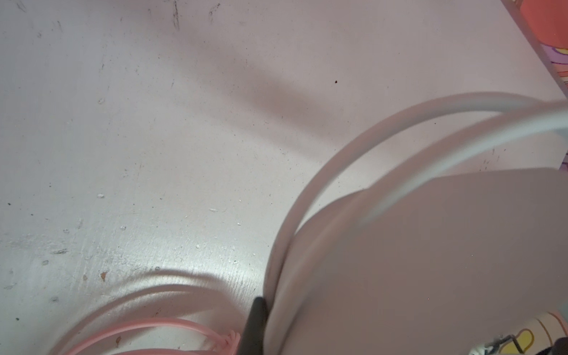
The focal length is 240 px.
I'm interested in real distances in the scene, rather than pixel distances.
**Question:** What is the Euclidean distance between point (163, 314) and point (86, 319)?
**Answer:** They're about 6.0 centimeters apart.

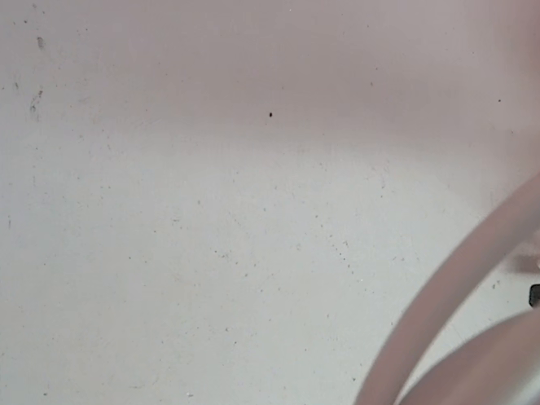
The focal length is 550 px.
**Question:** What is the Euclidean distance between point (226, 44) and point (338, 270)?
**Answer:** They're about 14.7 centimeters apart.

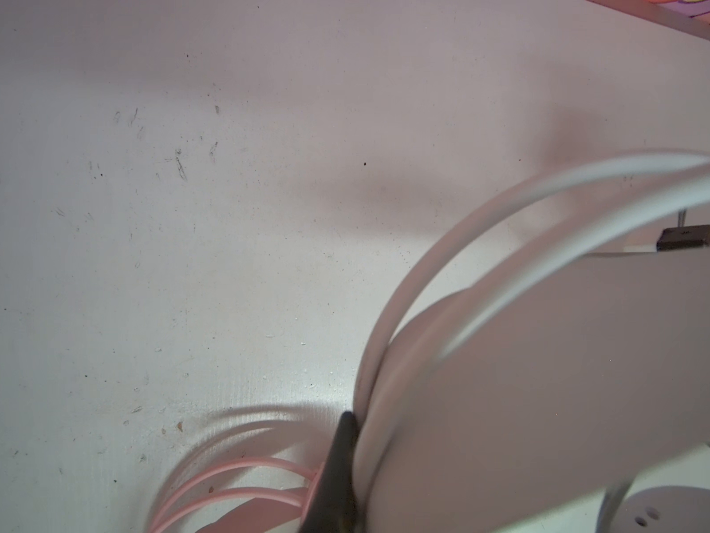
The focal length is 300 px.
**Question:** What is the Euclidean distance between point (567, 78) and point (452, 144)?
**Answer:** They're about 16.5 centimeters apart.

